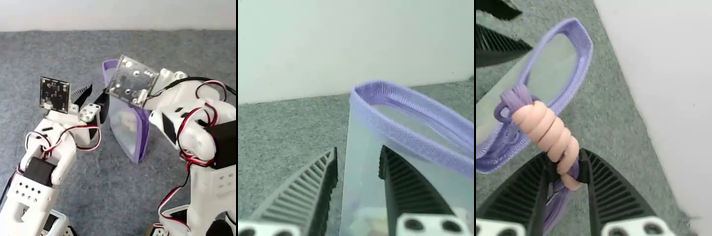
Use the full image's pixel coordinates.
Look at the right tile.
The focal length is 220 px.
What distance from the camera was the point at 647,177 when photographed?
540 mm

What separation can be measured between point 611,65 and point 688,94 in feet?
0.564

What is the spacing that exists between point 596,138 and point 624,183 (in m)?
0.352

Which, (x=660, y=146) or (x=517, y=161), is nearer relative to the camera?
(x=517, y=161)

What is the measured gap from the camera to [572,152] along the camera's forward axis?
10.0cm

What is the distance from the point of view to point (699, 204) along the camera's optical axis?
56.4cm

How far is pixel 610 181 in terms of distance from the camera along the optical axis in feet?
0.323

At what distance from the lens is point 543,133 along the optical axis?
0.307 ft

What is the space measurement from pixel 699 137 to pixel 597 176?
0.436m

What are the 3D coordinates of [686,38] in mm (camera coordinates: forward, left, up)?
(401, -164, 142)

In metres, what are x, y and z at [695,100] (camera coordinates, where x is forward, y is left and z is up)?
(0.445, -0.199, 0.035)

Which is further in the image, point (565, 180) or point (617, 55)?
point (617, 55)

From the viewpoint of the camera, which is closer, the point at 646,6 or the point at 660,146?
the point at 646,6

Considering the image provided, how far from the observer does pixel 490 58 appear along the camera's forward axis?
0.145 meters

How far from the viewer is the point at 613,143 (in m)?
0.477

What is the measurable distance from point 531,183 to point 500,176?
260 millimetres

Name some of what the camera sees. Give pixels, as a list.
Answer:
- purple cord (507, 104)

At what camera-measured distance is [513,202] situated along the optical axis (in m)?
0.081
